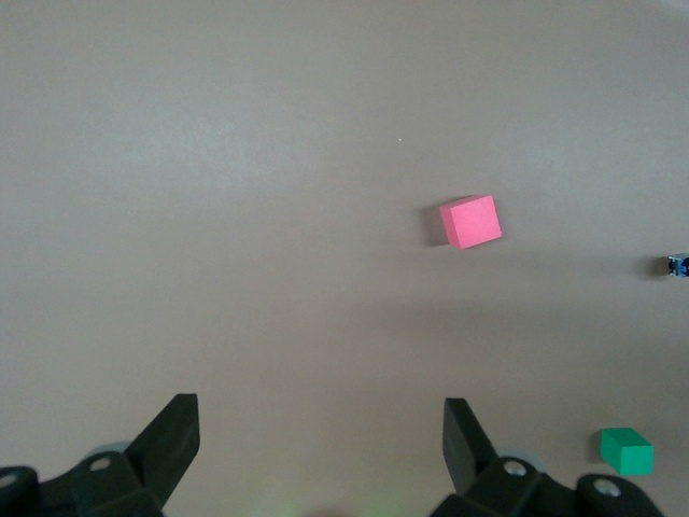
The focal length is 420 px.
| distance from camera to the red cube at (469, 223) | 567 mm. |
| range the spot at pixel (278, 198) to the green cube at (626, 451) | 659 mm. |
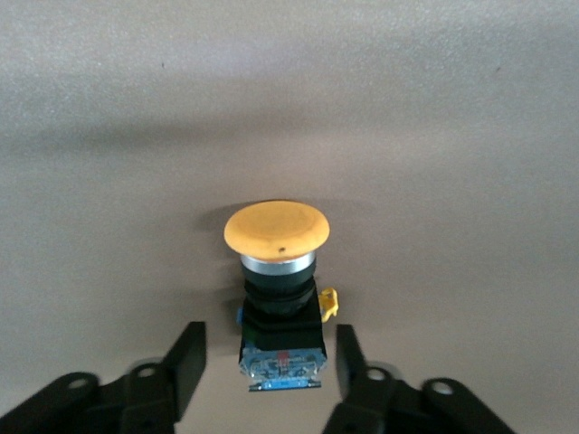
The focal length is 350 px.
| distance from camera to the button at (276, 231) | 122 mm. |
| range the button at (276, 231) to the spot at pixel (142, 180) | 60 mm. |
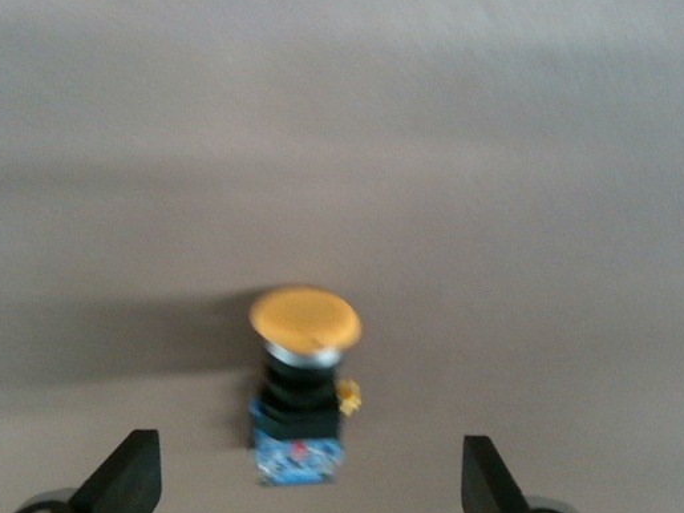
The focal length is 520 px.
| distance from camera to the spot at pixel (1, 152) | 169 mm. |
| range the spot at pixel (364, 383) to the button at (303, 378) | 50 mm. |
